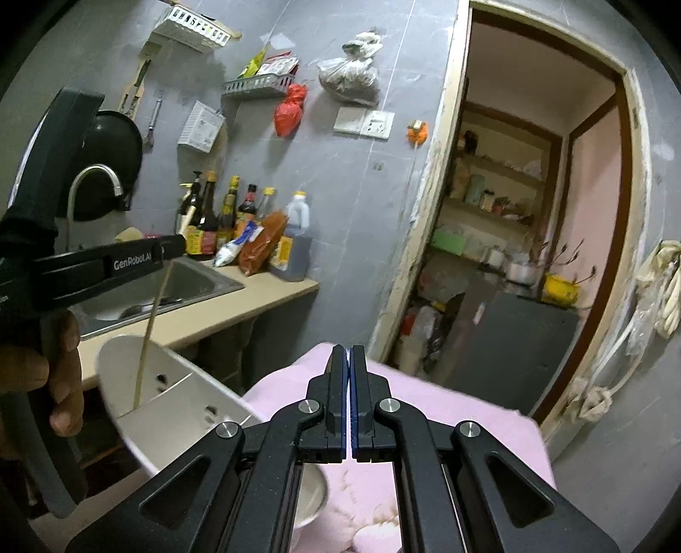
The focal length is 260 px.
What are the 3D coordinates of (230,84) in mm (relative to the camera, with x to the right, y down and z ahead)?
(-399, -725, 659)

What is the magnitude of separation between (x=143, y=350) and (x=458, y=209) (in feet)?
6.655

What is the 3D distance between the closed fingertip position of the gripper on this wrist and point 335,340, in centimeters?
69.8

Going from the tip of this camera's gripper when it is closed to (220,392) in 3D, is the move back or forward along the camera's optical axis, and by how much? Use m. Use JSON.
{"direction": "forward", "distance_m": 0.025}

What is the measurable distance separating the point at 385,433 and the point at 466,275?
6.362 feet

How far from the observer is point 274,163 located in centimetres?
77.8

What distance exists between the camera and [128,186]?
519 millimetres

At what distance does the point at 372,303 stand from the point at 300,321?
0.250m

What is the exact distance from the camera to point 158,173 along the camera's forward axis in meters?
0.629

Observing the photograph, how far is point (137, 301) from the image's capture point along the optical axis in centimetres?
58.5

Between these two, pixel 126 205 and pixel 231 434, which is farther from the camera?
pixel 126 205

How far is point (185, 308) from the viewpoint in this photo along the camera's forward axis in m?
0.439

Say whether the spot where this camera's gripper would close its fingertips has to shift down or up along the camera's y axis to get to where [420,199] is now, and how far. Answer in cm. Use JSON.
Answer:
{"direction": "up", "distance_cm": 27.1}

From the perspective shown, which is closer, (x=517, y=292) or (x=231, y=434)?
(x=231, y=434)

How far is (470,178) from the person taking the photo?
1661 millimetres

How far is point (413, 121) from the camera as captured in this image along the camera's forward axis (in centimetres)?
59.8

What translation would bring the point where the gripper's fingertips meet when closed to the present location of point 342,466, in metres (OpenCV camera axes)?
(-0.001, 0.157, 0.106)

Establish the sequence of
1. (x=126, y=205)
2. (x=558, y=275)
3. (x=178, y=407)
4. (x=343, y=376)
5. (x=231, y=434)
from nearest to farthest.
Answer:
(x=231, y=434)
(x=343, y=376)
(x=178, y=407)
(x=126, y=205)
(x=558, y=275)

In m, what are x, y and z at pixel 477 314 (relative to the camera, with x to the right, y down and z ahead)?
(0.615, 0.126, 1.076)

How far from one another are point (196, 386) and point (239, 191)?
33.24 inches

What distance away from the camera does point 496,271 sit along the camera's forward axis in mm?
1628

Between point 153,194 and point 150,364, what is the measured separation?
0.756 meters

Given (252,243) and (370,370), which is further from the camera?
(252,243)

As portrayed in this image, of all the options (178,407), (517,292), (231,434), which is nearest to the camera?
(231,434)

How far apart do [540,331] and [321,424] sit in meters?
1.198

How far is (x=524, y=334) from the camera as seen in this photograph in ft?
2.998

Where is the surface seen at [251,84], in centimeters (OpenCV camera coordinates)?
(-29.8, -66.8, 63.0)
